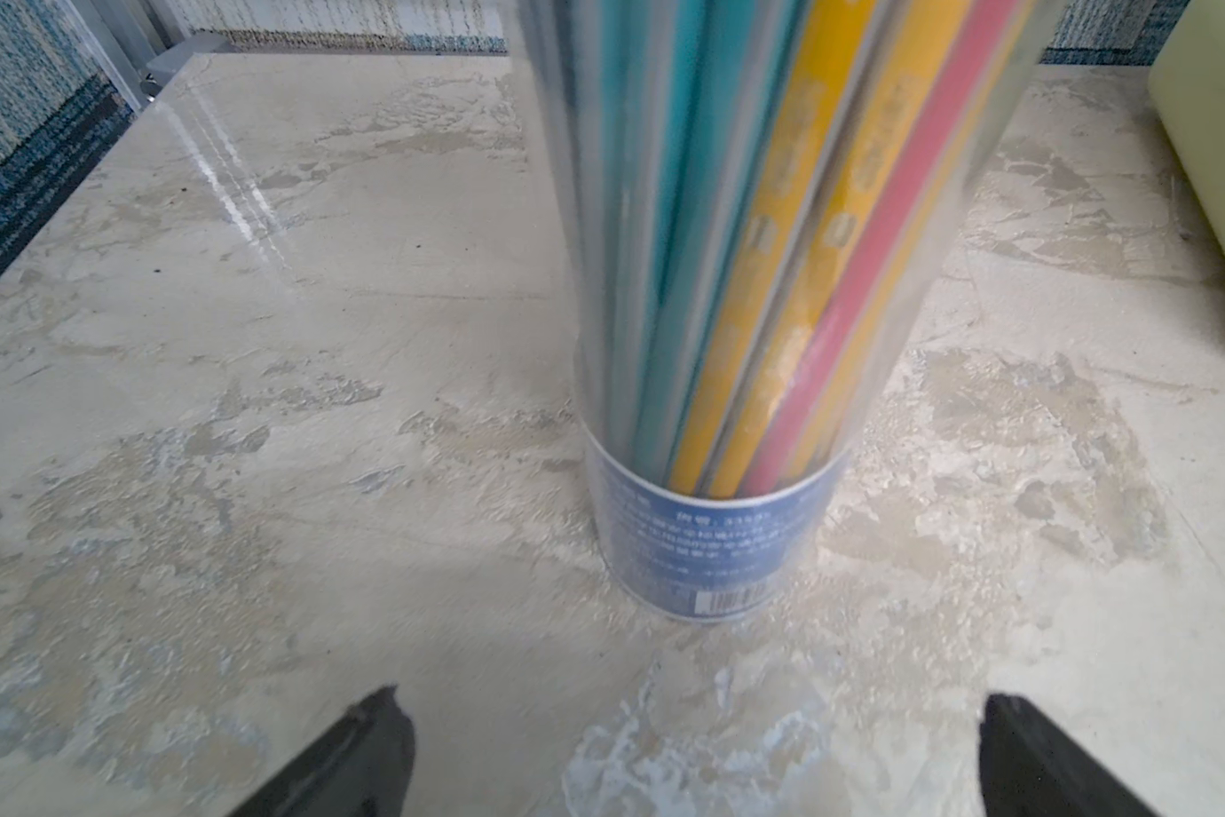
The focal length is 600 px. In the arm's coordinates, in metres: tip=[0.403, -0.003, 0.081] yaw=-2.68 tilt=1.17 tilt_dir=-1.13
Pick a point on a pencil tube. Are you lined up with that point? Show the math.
Pencil tube: pixel (753, 238)
Where the gripper would land if lowered straight down: (690, 792)
Gap right in the image ≈ 0.003 m
Gap up in the image ≈ 0.035 m
Image right, in the arm's axes = (cos(yaw), sin(yaw)) = (cos(-2.68), sin(-2.68)) = (-0.895, -0.445)
Image up, in the arm's axes = (-sin(yaw), cos(yaw)) = (0.445, -0.895)
Move = gap right · image right + gap up · image up = 0.003 · (-0.895, -0.445) + 0.035 · (0.445, -0.895) = (0.013, -0.033) m
New position = tip + move = (0.403, -0.003) + (0.013, -0.033) = (0.416, -0.036) m
Distance to move = √(0.013² + (-0.033)²) = 0.035 m
Lined up (within 0.02 m)? 0.035 ≥ 0.02, so no
